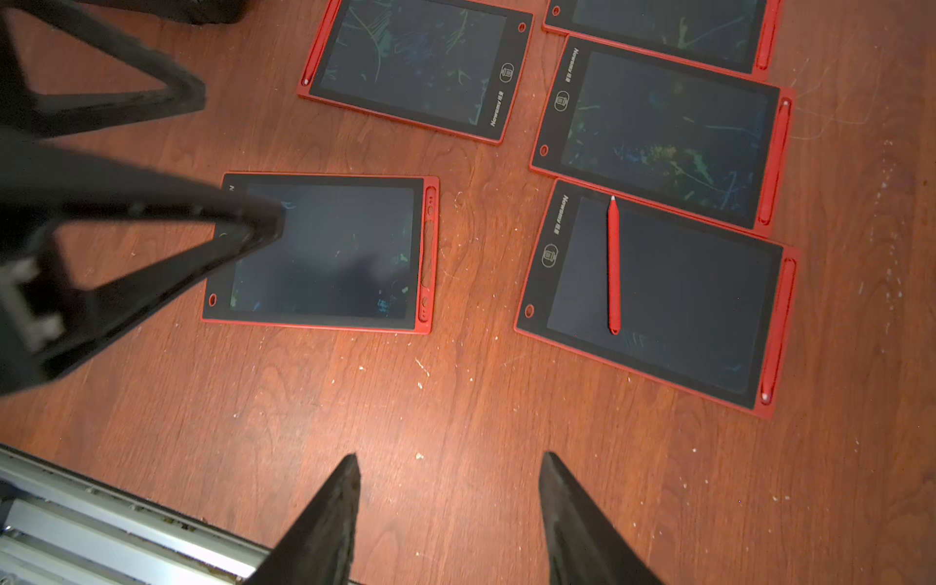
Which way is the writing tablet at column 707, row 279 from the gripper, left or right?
right
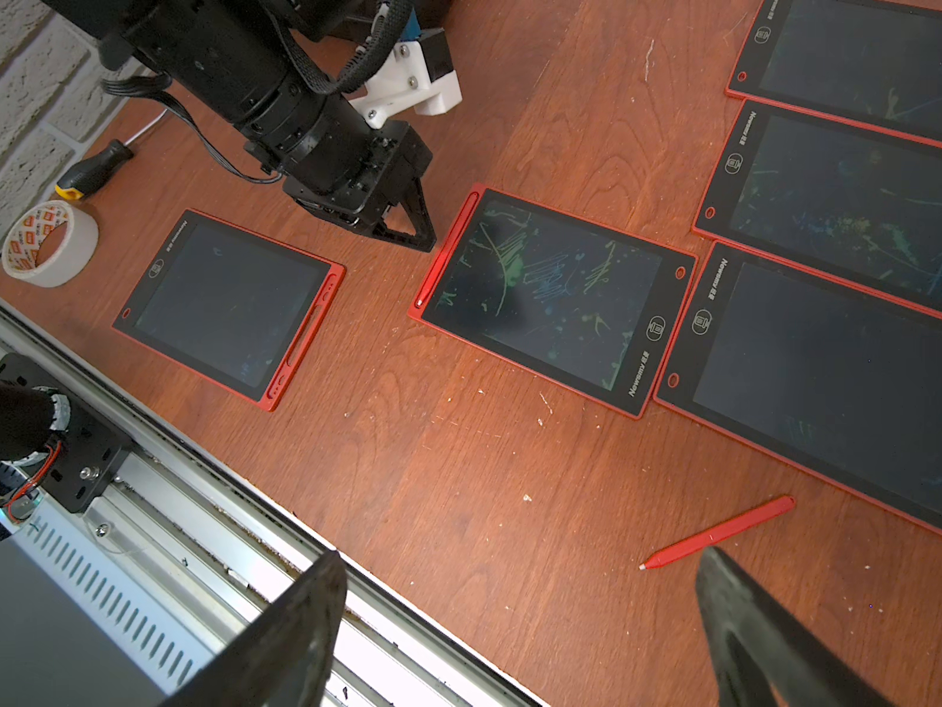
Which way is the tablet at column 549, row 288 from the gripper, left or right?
right
